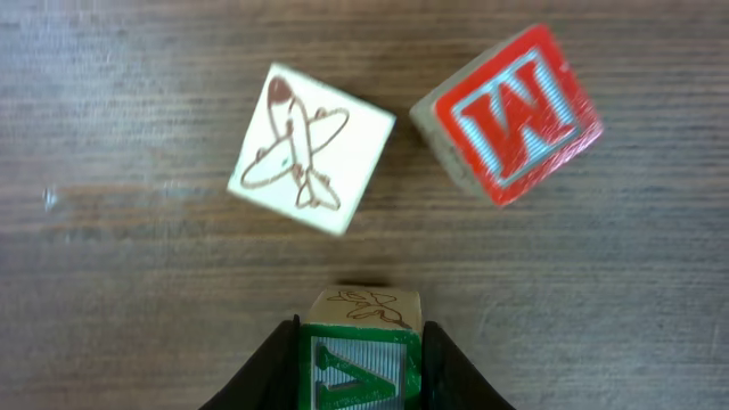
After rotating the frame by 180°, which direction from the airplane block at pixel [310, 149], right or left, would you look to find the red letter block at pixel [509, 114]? left
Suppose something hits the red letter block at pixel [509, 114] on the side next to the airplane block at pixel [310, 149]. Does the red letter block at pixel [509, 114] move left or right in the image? right
